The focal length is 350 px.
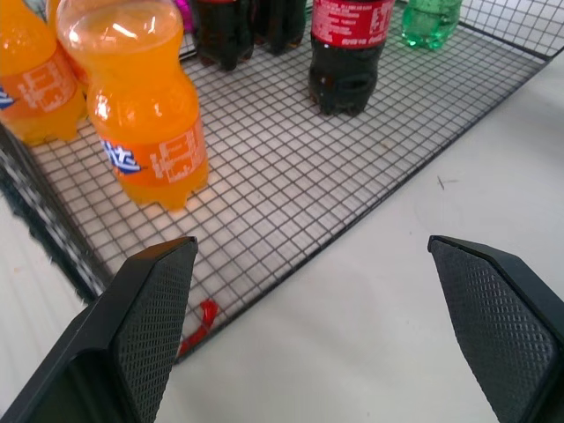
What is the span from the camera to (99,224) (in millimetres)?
238

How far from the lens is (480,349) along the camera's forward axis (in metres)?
0.078

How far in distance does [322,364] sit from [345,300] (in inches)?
1.58

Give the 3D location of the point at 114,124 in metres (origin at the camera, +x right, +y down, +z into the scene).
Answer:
(-0.088, -0.047, 0.182)

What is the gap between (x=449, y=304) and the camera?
9.4cm

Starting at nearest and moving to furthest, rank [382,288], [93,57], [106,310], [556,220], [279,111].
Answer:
[106,310]
[93,57]
[382,288]
[556,220]
[279,111]

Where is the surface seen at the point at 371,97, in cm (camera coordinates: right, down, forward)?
(8.7, -11.1, 33.0)

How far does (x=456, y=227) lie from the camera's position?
0.240 meters

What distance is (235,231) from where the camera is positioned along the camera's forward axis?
0.780 ft

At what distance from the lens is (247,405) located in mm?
172

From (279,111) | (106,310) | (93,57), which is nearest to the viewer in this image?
(106,310)

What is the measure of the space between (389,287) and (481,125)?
7.66 inches

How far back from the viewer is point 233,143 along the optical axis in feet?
0.941

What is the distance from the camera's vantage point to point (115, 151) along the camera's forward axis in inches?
7.70

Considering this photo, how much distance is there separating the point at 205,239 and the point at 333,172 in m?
0.109

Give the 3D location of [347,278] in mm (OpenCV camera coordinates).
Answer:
(42, 40, 216)

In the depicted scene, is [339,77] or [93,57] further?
[339,77]

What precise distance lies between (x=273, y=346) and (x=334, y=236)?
0.082 metres

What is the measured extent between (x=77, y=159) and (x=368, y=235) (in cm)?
22.8

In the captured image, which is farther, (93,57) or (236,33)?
(236,33)

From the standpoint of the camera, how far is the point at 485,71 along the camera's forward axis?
36.1 cm

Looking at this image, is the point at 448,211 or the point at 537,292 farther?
the point at 448,211

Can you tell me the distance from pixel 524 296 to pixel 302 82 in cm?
31.1
